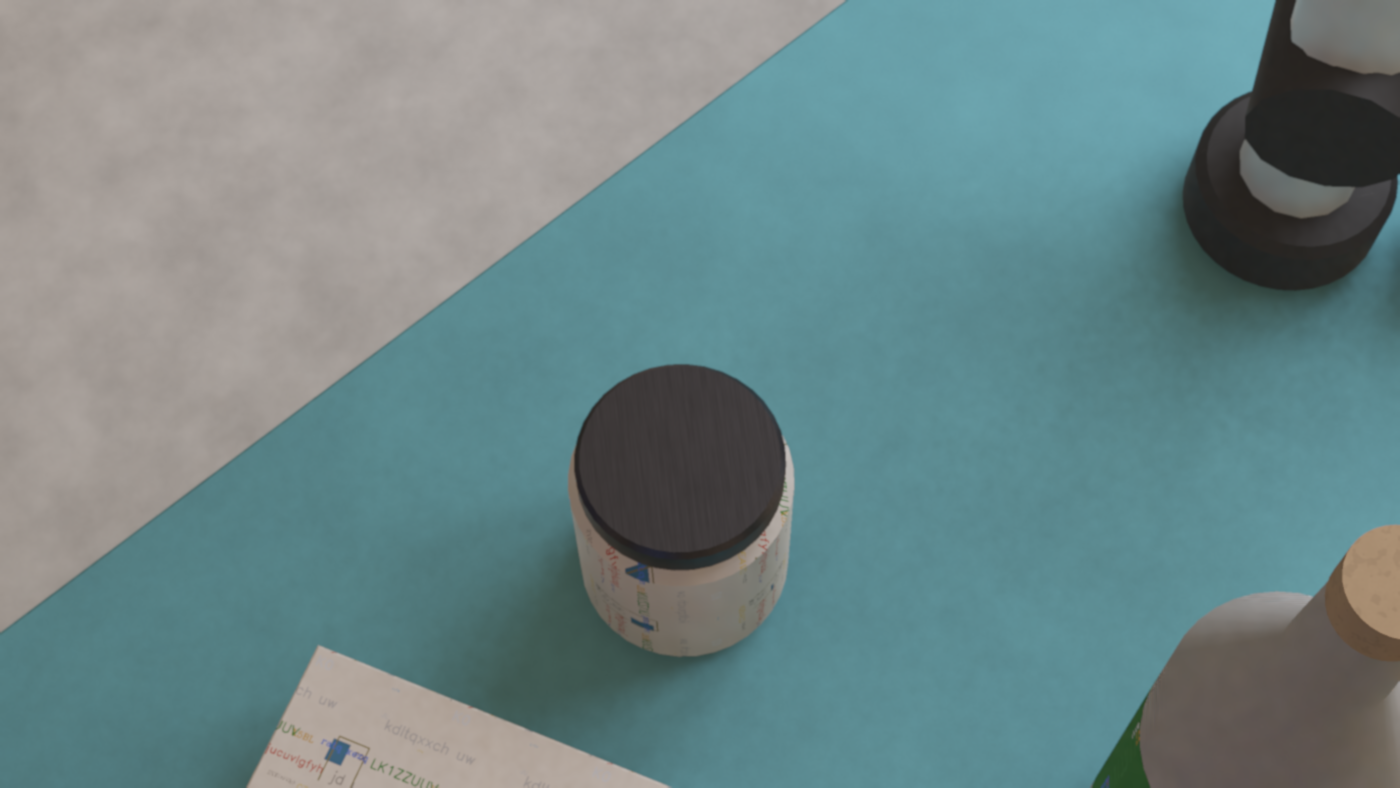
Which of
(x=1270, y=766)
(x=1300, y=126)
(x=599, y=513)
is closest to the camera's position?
(x=1270, y=766)

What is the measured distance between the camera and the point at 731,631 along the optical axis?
0.815 metres

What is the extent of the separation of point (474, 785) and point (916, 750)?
172mm

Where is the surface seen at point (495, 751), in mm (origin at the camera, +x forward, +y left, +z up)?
(767, 73, -127)

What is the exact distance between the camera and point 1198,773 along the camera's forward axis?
62.0 cm

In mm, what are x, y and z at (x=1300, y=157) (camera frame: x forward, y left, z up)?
(819, -228, 90)

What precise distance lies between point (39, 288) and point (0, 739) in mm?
1004

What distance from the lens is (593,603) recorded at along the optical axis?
83.5 cm

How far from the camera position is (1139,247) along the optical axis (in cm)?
90.9

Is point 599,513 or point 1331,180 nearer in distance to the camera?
point 599,513

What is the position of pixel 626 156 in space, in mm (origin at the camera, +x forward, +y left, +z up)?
(1812, 62, 200)

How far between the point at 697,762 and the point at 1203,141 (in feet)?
1.084

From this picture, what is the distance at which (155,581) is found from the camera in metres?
0.850

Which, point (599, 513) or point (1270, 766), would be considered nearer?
point (1270, 766)

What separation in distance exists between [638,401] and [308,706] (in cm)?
16.2

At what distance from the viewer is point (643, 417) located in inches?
29.98

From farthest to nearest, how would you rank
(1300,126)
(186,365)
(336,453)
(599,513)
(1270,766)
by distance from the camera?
(186,365) > (336,453) > (1300,126) > (599,513) > (1270,766)

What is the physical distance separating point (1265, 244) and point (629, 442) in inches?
11.35

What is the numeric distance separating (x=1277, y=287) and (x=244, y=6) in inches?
47.62

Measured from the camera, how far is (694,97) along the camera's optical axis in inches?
72.27

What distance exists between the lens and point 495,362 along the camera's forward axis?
88.9 cm

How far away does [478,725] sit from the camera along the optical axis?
772mm

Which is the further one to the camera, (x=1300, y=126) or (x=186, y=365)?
(x=186, y=365)
